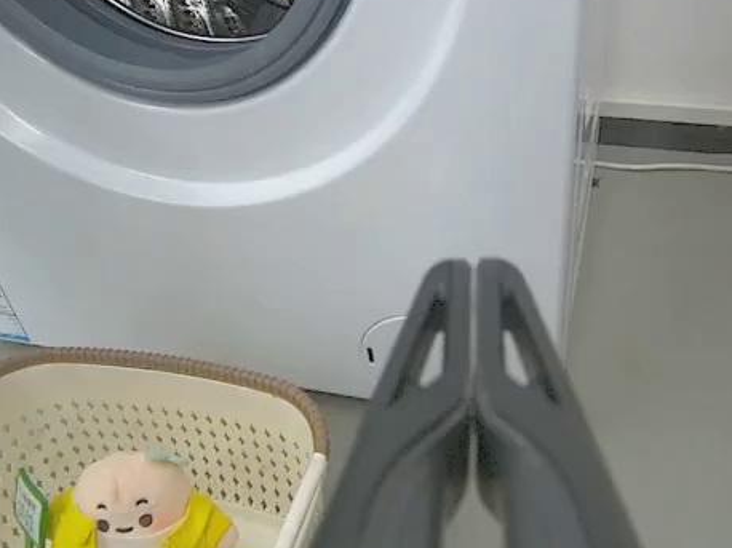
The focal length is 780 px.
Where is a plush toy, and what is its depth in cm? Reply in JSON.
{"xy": [143, 529], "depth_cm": 49.7}
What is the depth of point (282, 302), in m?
0.65
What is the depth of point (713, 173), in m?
1.04
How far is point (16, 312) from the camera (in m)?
0.75
